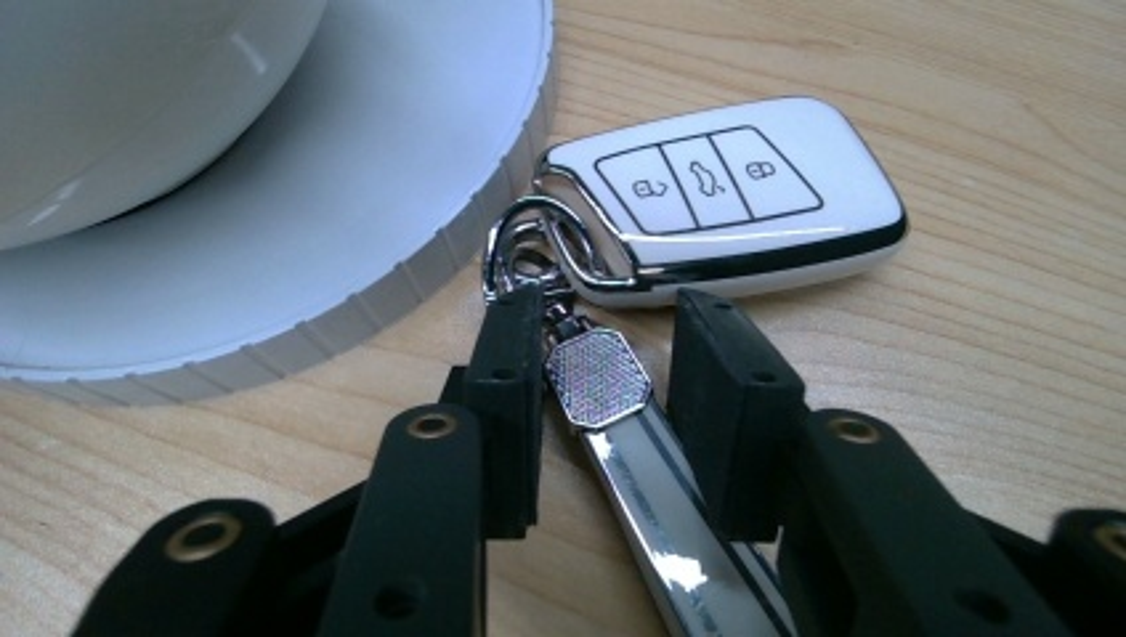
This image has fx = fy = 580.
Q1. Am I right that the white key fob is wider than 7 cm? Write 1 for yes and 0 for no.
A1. 0

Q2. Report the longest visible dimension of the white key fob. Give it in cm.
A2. 6.5 cm

